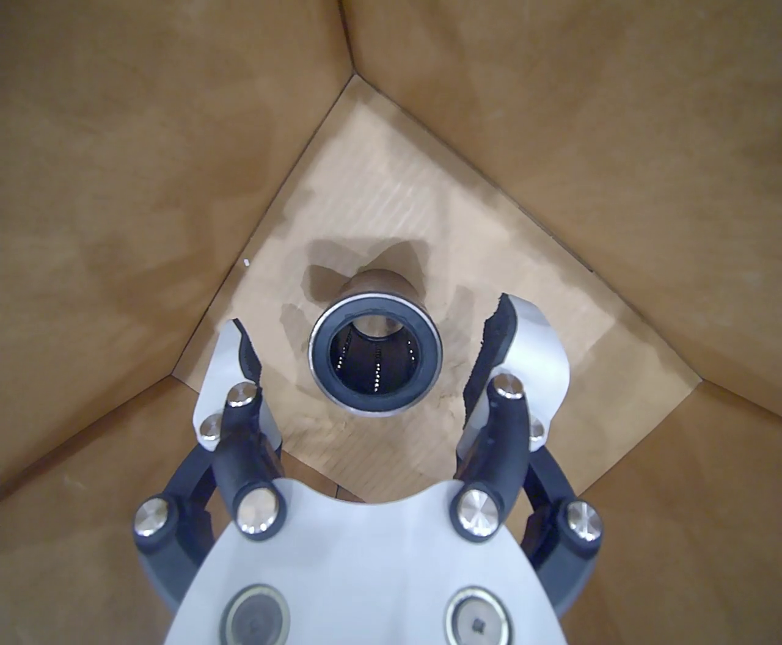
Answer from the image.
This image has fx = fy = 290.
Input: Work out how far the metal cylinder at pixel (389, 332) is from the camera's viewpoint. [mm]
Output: Approximately 176 mm.
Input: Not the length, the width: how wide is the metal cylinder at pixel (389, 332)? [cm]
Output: It measures about 4.9 cm.
